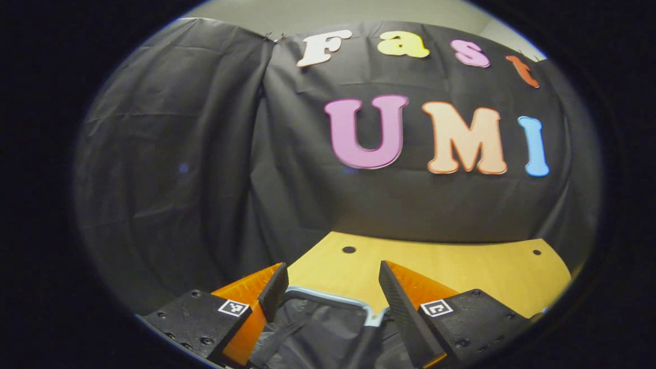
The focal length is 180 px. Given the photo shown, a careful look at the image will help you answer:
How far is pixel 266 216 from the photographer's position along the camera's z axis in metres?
0.81

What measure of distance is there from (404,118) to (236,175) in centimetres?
71.1

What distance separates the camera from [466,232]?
53.1 centimetres

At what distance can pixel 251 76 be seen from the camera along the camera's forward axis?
672 millimetres

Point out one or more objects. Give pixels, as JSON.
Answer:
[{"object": "wooden table", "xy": [481, 269]}, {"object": "suitcase", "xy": [319, 334]}]

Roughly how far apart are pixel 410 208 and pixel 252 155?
722mm

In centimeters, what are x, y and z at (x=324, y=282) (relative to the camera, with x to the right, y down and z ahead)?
(-1.3, 30.6, 42.8)

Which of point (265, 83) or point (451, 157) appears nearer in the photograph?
point (451, 157)

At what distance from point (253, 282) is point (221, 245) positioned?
28.36 inches

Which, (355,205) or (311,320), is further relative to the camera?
(355,205)

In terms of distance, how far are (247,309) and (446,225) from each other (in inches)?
28.21

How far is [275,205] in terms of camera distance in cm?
81.5

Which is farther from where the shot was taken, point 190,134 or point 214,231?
point 214,231

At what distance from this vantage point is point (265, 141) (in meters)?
0.78

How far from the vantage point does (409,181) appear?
59.7 centimetres

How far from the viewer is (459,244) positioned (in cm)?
52.5

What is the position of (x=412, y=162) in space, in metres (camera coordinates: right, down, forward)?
(0.297, -0.088, 0.576)

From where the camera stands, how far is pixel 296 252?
2.802 feet
